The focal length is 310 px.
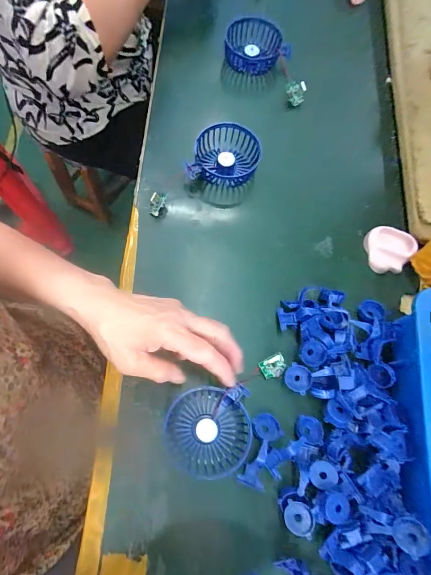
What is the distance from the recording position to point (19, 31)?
45.6 centimetres

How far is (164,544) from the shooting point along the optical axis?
0.287 meters

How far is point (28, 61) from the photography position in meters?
0.478

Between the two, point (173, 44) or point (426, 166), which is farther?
point (173, 44)

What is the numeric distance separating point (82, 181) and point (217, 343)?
3.322 ft

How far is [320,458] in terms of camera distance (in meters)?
0.325

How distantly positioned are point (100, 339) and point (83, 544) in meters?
0.214

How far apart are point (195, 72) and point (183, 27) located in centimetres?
8.3

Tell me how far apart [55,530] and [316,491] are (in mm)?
305

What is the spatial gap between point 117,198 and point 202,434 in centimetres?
100.3

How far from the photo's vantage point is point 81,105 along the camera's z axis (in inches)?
27.66

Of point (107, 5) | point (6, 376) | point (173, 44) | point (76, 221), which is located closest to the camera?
point (6, 376)

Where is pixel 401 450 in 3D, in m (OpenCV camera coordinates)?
(0.186, 0.167, 0.313)

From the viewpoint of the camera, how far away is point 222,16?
66.1cm

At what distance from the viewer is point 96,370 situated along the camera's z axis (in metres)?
0.435

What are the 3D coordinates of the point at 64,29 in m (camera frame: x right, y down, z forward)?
(-0.210, -0.351, 0.452)

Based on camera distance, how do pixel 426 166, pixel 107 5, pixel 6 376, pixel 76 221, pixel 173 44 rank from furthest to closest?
1. pixel 76 221
2. pixel 173 44
3. pixel 107 5
4. pixel 426 166
5. pixel 6 376

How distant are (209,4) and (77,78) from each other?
312 mm

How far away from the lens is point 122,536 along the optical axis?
289 mm

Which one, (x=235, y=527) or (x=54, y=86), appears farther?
(x=54, y=86)

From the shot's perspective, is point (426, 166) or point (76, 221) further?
point (76, 221)

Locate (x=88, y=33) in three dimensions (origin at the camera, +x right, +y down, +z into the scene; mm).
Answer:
(-184, -357, 470)

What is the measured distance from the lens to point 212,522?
30.0 centimetres
